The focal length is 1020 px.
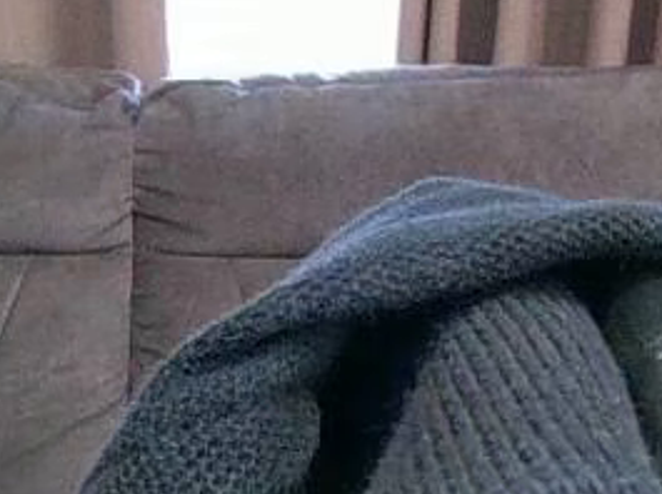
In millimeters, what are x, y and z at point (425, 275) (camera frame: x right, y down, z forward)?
(7, 2, 74)

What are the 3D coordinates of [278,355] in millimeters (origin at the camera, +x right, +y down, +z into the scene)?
(-4, 8, 76)

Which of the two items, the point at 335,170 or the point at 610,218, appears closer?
the point at 610,218

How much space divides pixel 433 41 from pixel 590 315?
1211 millimetres

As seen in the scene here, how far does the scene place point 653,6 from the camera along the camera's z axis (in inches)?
49.47

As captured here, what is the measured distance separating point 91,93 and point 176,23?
1.017ft

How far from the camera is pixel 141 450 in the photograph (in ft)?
0.243

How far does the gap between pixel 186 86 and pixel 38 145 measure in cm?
15.0

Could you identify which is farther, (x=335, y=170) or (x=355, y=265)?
(x=335, y=170)

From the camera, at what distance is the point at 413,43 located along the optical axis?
1255 millimetres

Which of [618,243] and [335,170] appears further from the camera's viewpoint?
[335,170]

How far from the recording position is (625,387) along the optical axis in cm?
6.6

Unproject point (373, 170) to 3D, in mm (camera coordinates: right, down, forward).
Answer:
(42, -72, 993)

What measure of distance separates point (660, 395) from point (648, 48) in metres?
1.280

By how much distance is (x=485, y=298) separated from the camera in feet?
0.244

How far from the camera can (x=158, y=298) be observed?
98.8 cm

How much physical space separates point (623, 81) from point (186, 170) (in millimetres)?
444

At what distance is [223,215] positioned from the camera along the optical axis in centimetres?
99.4

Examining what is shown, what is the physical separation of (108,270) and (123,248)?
0.086 ft

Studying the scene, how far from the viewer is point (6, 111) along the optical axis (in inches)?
38.93

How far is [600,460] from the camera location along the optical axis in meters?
0.058
